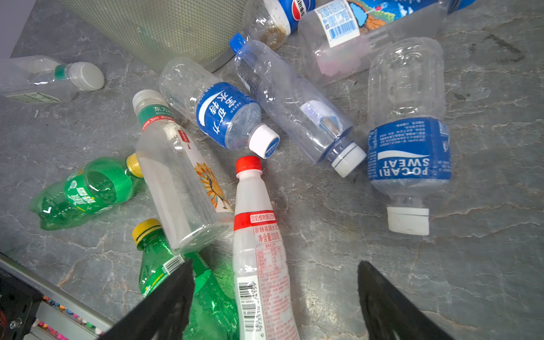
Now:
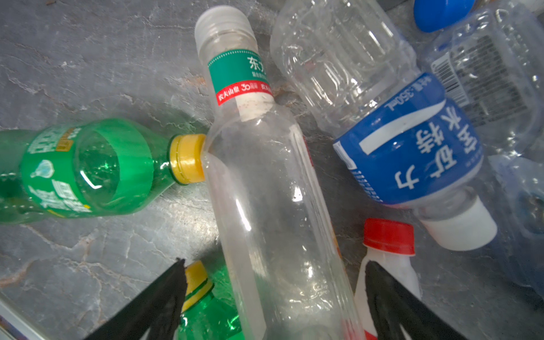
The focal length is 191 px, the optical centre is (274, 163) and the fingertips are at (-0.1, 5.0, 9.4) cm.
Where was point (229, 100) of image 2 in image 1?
[146, 127]
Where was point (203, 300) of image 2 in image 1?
[158, 236]
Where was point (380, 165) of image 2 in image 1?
[208, 127]
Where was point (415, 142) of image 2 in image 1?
[210, 111]
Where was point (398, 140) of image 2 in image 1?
[206, 113]
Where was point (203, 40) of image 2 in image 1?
[136, 106]
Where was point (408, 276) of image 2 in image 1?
[249, 180]
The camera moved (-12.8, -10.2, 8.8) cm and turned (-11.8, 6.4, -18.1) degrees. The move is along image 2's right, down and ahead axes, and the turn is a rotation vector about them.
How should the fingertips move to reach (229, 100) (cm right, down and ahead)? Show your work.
In image 1: (146, 127)
Lens distortion: small
Without the rotation = (146, 127) rotated by (11.8, -6.4, 18.1) degrees = (127, 29)
Shift in x = 127 - 229 = -102 px
Pixels from centre = 127 - 274 = -147 px
Depth = (focal length * move right - pixels from centre * move ahead) / shift = (191 * (-12.8) - (-147) * 8.8) / (-102) = (-2444.8 - (-1293.6)) / (-102) = -1151.2 / (-102) = 11.3 cm
Right of the camera ≈ -2.7 cm
Down from the camera ≈ -3.5 cm
Offset = (right, down, depth) - fingertips = (-2.7, -3.5, 11.3) - (-0.1, 5.0, 9.4) = (-2.6, -8.5, 1.9) cm
Between the fingers? no
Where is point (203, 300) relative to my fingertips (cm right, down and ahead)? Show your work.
In image 1: (158, 236)
Lens distortion: small
Without the rotation = (158, 236) rotated by (11.8, -6.4, 18.1) degrees = (120, 154)
Shift in y = 154 - 300 = -146 px
Pixels from centre = 154 - 163 = -9 px
Depth = (focal length * move down - pixels from centre * move ahead) / shift = (191 * (-10.2) - (-9) * 8.8) / (-146) = (-1948.2 - (-79.2)) / (-146) = -1869 / (-146) = 12.8 cm
Right of the camera ≈ -4.8 cm
Down from the camera ≈ 8.6 cm
Offset = (right, down, depth) - fingertips = (-4.8, 8.6, 12.8) - (-0.1, 5.0, 9.4) = (-4.7, 3.6, 3.4) cm
Between the fingers? no
